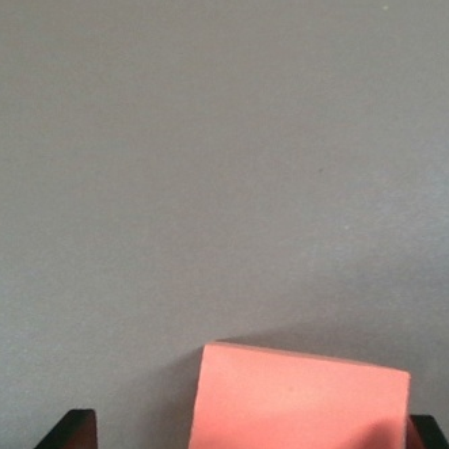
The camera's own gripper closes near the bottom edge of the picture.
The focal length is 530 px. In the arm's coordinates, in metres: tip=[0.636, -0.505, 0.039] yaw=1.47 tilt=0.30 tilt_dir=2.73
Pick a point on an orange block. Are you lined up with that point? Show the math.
Orange block: pixel (297, 436)
Where the gripper would land: (252, 440)
Gap right in the image ~ 0.013 m
Gap up in the image ~ 0.004 m
Image right, in the arm's axes = (cos(yaw), sin(yaw)) = (cos(1.47), sin(1.47)) = (0.101, 0.995)
Image up, in the arm's axes = (-sin(yaw), cos(yaw)) = (-0.995, 0.101)
Move = gap right * image right + gap up * image up = 0.013 * (0.101, 0.995) + 0.004 * (-0.995, 0.101) = (-0.003, 0.013) m
Target = tip + move = (0.636, -0.505) + (-0.003, 0.013) = (0.633, -0.492) m
Length of the move = sqrt((-0.003)**2 + 0.013**2) = 0.013 m
Lined up (within 0.02 m)? 0.013 < 0.02, so yes
